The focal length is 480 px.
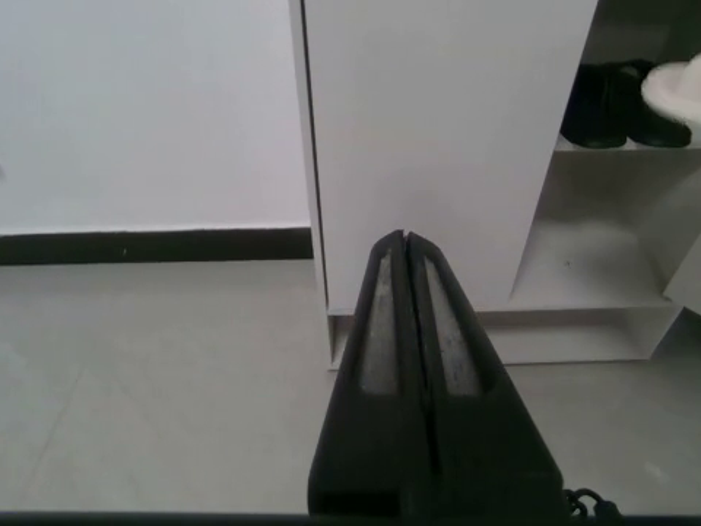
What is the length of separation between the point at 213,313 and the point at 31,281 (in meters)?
0.349

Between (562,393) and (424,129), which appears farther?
(562,393)

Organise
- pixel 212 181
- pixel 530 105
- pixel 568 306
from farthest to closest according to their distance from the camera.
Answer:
pixel 212 181 > pixel 568 306 > pixel 530 105

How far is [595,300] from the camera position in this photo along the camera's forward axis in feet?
2.022

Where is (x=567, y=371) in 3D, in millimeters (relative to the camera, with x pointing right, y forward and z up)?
(321, 696, -161)

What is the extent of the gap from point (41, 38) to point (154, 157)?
0.647 feet

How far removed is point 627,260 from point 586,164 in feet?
0.624

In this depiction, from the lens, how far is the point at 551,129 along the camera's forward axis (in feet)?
1.448

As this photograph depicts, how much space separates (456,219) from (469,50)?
174 millimetres

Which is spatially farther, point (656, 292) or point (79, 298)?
point (79, 298)

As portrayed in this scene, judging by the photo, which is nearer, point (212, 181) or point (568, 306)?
point (568, 306)

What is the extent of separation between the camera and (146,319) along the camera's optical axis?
31.01 inches

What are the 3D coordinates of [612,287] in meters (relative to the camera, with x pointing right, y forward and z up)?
(0.353, 0.632, -0.032)

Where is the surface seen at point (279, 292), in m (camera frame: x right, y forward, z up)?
(-0.119, 0.818, -0.051)

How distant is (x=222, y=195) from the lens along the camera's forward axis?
795mm

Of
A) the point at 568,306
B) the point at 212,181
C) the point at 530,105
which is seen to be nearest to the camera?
the point at 530,105

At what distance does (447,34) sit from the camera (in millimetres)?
381

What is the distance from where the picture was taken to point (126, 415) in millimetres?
666

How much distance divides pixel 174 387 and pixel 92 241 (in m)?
0.325

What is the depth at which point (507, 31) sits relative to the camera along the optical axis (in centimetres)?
38.2

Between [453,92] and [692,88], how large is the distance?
184 millimetres

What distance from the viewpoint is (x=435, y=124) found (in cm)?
43.3

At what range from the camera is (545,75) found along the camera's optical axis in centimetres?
40.7
